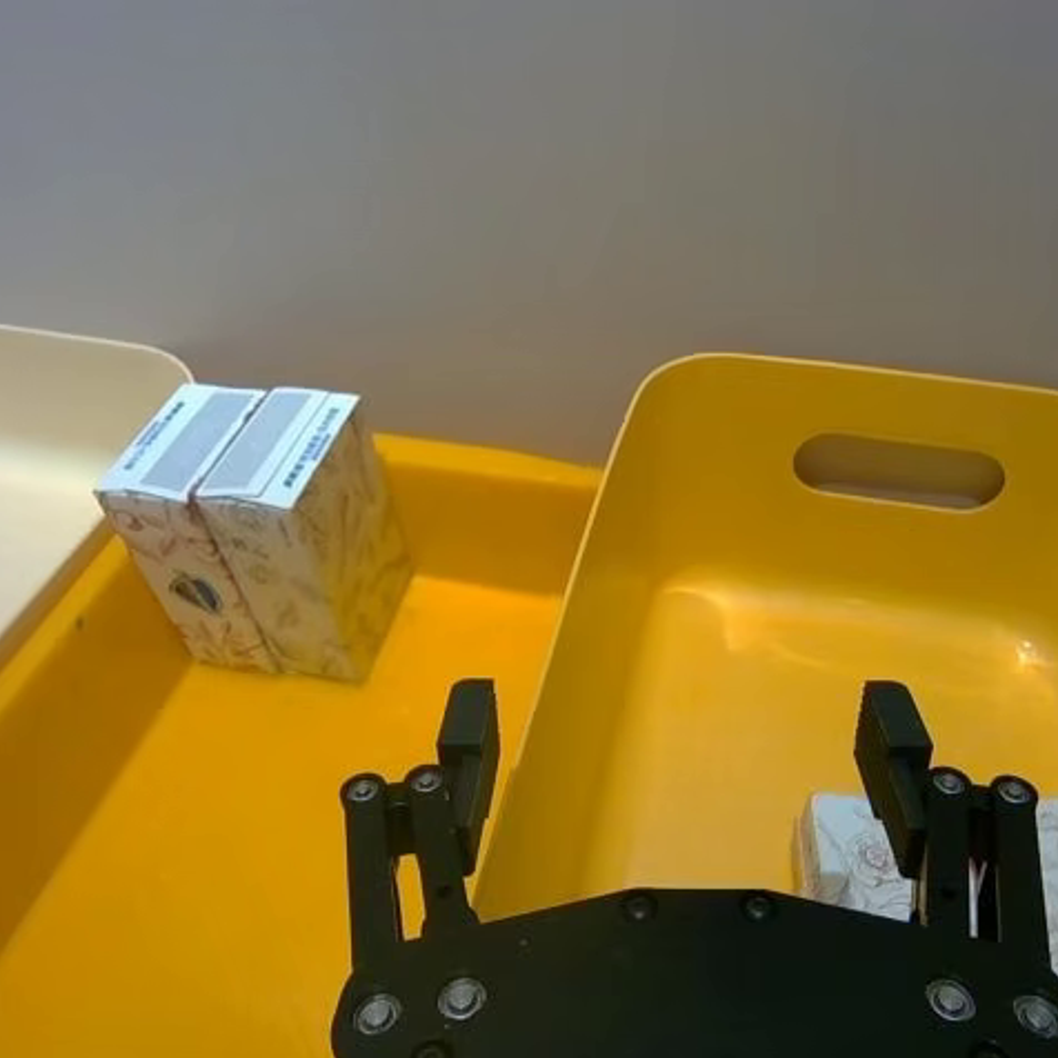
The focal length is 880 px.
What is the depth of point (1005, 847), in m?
0.14
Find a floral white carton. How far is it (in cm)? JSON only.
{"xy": [298, 510], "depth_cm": 28.1}
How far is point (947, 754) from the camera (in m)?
0.34
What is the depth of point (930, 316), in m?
0.30
